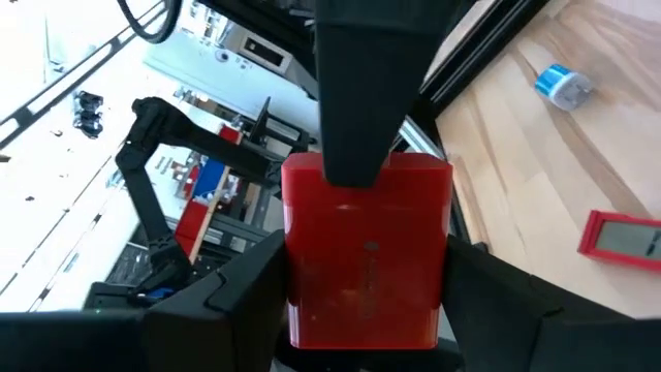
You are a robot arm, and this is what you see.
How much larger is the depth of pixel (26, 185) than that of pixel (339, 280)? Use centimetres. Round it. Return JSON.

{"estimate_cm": 352}

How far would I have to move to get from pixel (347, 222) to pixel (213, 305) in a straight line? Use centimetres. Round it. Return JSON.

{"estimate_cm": 4}

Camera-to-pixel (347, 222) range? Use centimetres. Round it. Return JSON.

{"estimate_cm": 9}

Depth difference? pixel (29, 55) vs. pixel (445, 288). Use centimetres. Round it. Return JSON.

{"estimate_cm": 305}

